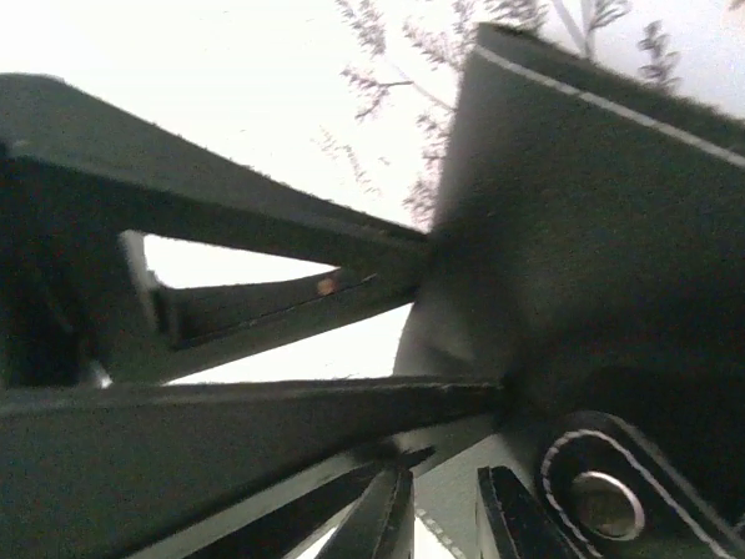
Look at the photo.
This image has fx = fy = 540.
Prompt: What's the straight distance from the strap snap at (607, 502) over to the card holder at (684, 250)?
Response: ~4 centimetres.

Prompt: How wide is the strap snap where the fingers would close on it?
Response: ~1 centimetre.

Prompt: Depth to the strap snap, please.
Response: ~7 centimetres.

